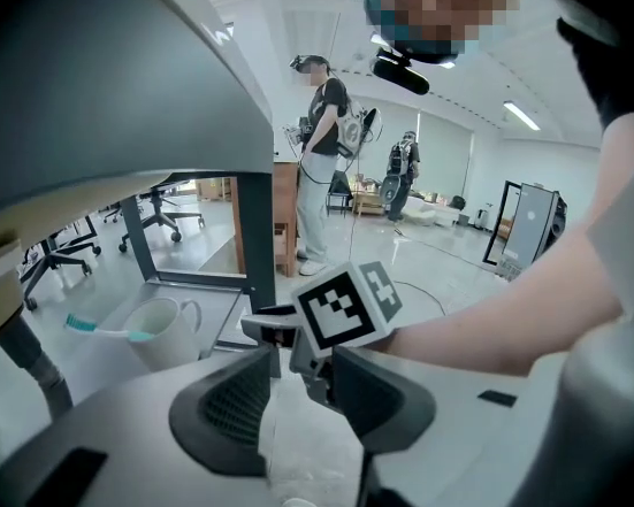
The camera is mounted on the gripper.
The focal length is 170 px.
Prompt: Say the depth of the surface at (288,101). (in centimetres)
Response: 259.9

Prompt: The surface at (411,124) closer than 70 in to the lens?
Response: No.

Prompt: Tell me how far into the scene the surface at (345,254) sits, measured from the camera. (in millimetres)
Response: 1620

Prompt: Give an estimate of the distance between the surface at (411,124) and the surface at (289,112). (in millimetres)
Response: 2522

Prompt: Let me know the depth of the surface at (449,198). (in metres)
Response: 3.764

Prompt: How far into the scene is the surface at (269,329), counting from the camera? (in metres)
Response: 0.194

